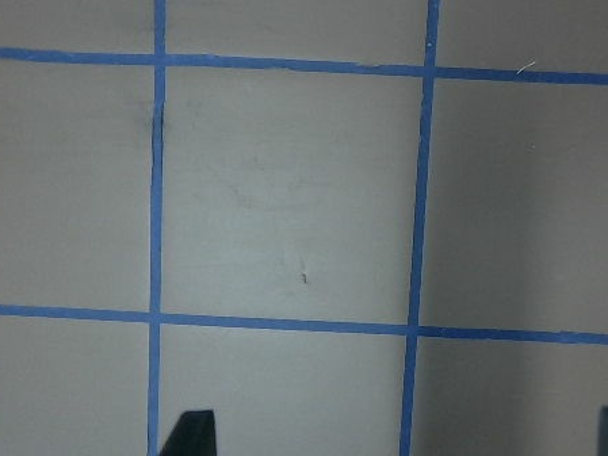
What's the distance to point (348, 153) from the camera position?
56.0 cm
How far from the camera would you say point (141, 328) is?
60.3 cm
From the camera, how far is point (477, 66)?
53.7 cm
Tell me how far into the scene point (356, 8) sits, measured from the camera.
53.9 cm
